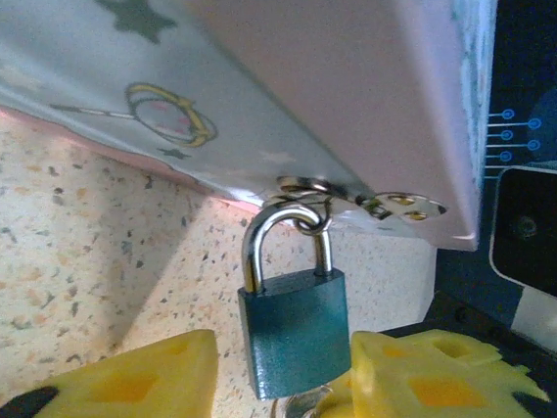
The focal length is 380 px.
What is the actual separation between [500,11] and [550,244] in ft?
2.387

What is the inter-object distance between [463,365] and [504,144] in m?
0.683

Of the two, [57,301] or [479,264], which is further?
[479,264]

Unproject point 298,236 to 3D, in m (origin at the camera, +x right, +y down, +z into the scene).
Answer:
(0.009, 0.013, 0.177)

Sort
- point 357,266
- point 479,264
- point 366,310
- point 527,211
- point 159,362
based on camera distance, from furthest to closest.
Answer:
point 479,264 > point 366,310 > point 357,266 > point 527,211 > point 159,362

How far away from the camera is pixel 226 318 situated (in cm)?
13.3

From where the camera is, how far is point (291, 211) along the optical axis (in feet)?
0.297

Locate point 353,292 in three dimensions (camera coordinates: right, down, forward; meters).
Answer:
(0.050, 0.056, 0.254)

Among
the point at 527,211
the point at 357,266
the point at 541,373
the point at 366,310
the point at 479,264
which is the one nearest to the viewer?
the point at 541,373

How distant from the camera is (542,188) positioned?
0.126m

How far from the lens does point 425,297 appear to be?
52.1 cm

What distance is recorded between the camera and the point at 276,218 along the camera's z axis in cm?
9.0

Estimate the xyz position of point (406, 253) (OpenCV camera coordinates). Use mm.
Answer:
(133, 46, 396)

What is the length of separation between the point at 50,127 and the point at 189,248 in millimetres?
53

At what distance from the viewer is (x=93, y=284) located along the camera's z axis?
0.087 metres

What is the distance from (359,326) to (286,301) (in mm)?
201

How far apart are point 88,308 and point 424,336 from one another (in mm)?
102

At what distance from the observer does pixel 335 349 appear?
0.091 metres

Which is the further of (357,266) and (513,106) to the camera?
(513,106)

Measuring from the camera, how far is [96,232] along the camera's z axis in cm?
8.8

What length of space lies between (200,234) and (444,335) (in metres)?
0.087

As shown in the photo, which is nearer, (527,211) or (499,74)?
(527,211)

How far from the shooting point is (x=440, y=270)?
0.665 metres
